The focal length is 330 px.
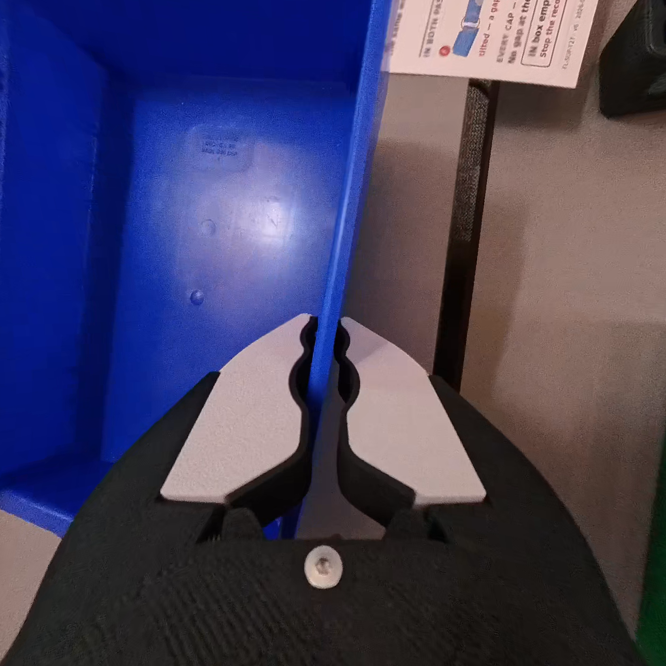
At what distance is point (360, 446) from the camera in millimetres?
74

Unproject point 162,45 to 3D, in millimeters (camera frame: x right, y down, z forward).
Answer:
(-92, -154, 177)

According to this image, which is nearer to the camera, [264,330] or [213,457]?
[213,457]

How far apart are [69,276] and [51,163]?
2.55 inches

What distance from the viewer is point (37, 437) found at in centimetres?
20.1

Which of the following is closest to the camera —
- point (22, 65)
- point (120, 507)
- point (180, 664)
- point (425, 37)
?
point (180, 664)

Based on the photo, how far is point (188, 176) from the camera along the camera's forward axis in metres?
0.198

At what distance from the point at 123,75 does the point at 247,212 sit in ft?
0.392

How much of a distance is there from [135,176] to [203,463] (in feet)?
0.688

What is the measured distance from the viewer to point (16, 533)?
0.271 m

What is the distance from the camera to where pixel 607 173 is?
22.8 cm

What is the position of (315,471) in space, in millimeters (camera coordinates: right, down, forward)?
(-13, 95, 221)

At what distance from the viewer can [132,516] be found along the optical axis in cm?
5.8

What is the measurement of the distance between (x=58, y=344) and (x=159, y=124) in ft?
0.500

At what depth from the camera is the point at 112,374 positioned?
21.4cm

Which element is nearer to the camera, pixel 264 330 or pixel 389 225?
pixel 264 330

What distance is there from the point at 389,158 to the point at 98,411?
26.0cm

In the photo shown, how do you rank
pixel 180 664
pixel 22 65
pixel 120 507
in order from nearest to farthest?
1. pixel 180 664
2. pixel 120 507
3. pixel 22 65

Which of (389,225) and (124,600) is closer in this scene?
(124,600)

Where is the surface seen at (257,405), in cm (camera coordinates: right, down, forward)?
(-2.0, 1.9, 8.3)

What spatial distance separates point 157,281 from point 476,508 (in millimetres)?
210

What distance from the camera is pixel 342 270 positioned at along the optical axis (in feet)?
0.310

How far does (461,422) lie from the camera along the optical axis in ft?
0.263
